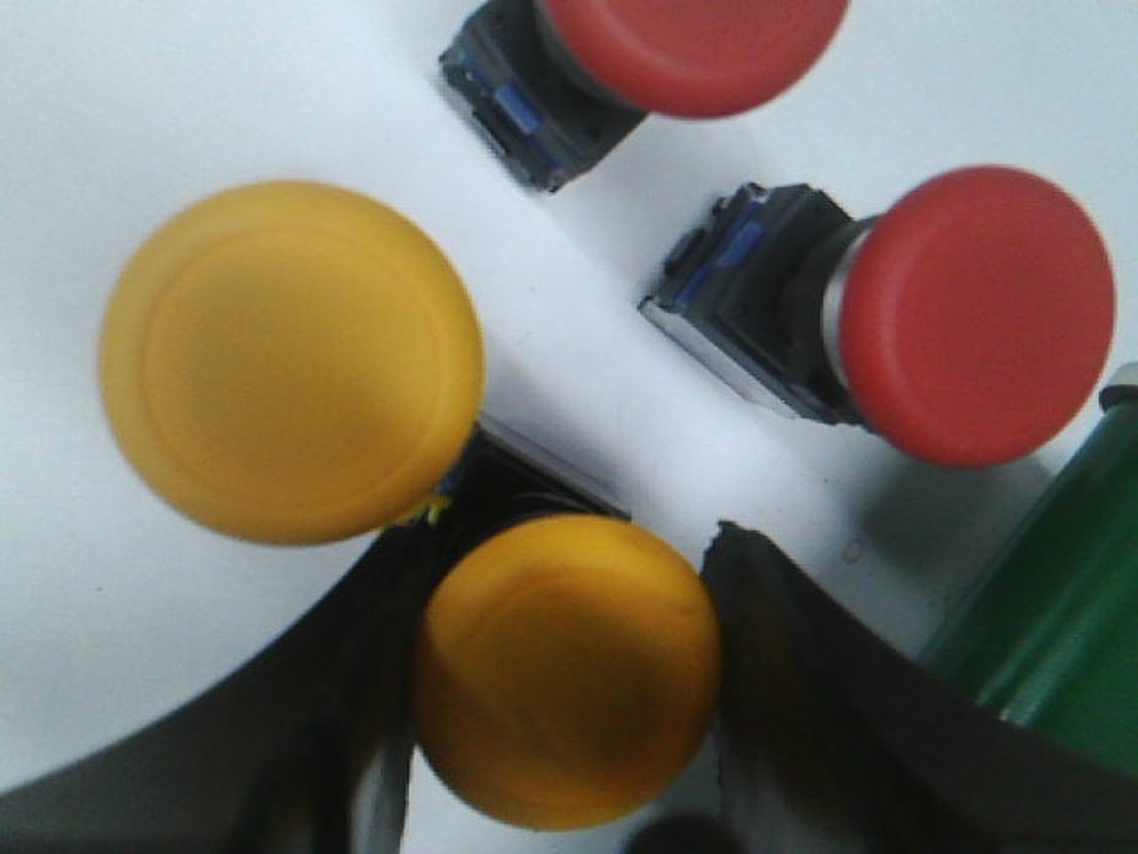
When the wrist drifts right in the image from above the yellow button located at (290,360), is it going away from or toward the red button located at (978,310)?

toward

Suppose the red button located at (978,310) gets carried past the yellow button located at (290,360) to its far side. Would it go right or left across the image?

left

